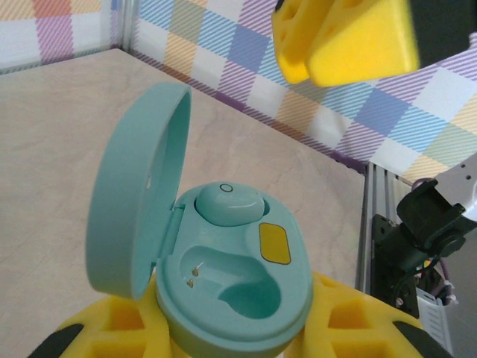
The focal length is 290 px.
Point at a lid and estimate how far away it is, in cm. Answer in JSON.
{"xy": [135, 192], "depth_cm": 5.3}
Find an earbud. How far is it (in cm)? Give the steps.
Pixel: (226, 204)
Endpoints: (195, 204), (264, 204)
Size in the image = 264 - 195 = 69 px
True size: about 2.1 cm
Distance = focal length * true size / size in the image = 290 * 2.1 / 69 = 8.8 cm
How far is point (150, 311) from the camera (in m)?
0.064
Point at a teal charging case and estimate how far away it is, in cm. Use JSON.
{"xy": [222, 245], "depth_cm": 7.8}
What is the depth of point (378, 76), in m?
0.112
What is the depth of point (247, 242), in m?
0.080
